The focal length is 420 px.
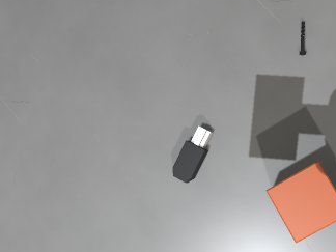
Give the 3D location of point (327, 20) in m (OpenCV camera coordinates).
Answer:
(0.129, -0.085, 0.337)

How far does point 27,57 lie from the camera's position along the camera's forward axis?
1.405 feet

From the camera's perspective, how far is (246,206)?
0.340m

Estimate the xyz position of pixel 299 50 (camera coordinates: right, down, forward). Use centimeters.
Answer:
(10.7, -6.1, 34.2)

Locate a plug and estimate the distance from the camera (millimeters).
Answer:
[192,156], 347 millimeters

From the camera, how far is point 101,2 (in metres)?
0.408

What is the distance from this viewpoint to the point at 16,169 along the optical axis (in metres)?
0.417

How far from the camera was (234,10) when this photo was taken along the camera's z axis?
364 mm

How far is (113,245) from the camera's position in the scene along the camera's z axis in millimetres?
375

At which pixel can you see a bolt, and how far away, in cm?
(302, 39), 33.8 cm

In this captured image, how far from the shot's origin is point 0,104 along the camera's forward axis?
0.432 metres

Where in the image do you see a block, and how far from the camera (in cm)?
(307,201), 28.4 cm

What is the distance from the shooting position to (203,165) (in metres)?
0.357
